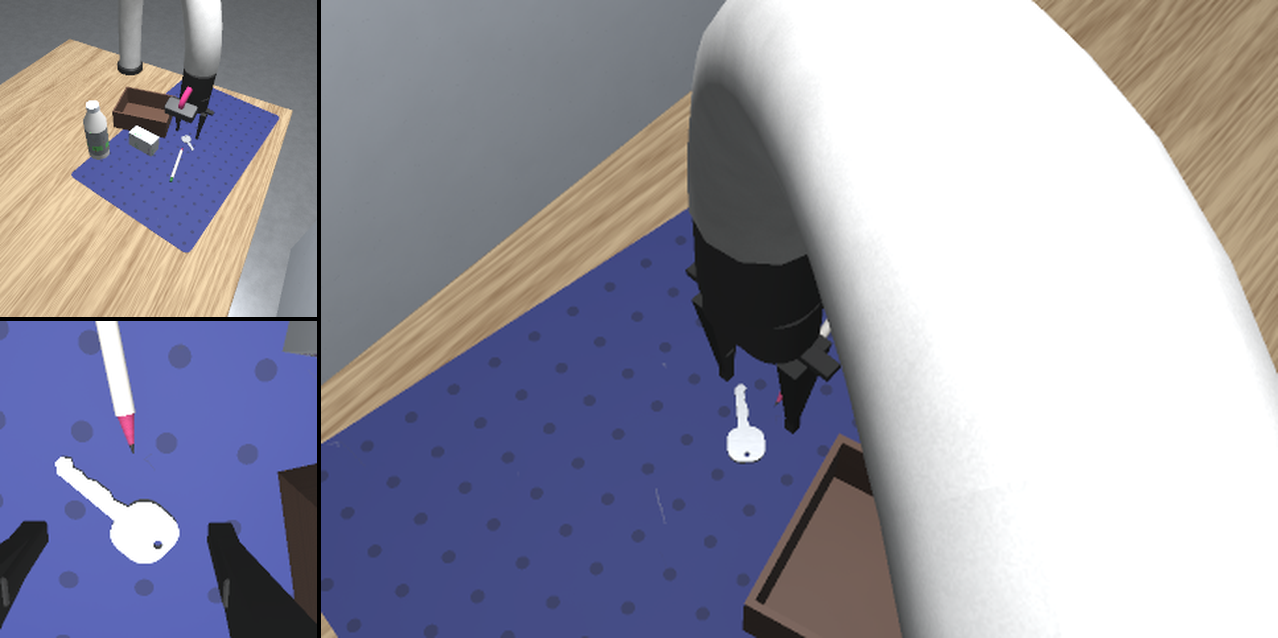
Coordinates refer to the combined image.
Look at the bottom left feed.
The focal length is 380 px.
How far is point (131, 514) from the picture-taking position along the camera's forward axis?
0.504 feet

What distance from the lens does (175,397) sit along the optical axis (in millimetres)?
143

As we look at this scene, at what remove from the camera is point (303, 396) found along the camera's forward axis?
0.144 meters

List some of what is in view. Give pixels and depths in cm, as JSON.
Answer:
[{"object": "key", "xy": [130, 518], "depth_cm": 15.4}]

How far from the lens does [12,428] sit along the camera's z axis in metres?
0.145

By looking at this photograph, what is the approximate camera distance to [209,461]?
151 millimetres

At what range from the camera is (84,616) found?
17.2 centimetres

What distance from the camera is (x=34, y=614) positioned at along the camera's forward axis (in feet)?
0.562
